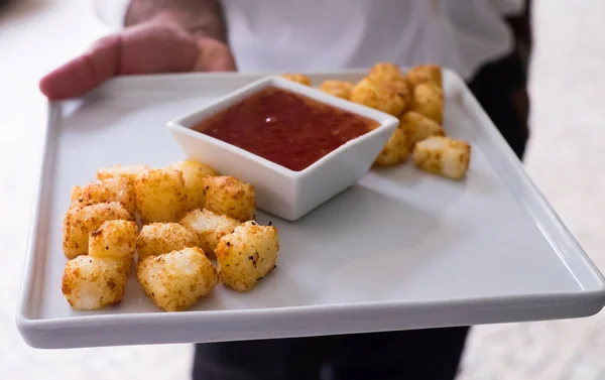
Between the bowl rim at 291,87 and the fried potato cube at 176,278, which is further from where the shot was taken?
the bowl rim
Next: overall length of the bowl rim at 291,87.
11.5 centimetres
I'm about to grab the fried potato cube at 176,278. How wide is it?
3.3 centimetres
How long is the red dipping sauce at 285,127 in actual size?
8.8 centimetres
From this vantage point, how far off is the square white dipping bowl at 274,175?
45.6 centimetres
